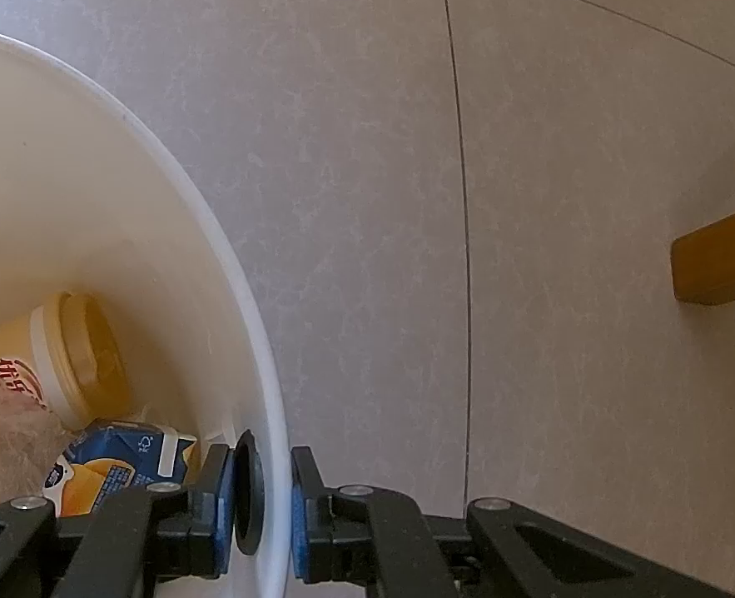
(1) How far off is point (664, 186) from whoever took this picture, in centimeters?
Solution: 52.3 centimeters.
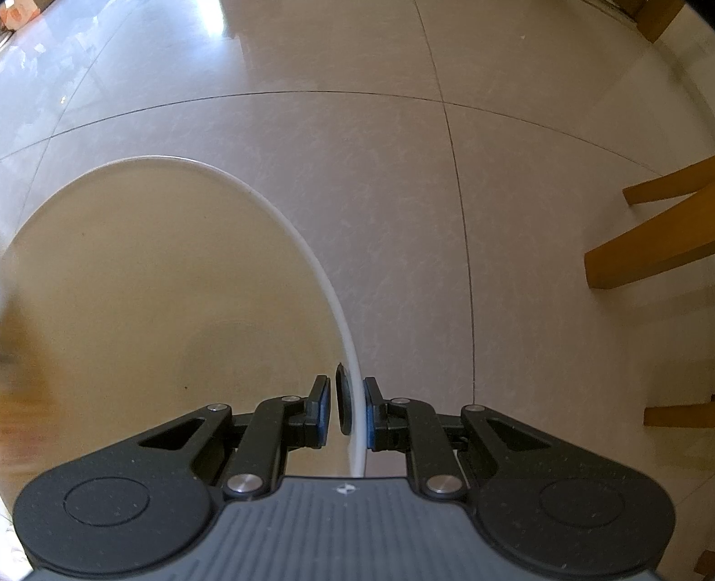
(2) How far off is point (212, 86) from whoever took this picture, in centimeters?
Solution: 39.2 centimeters.
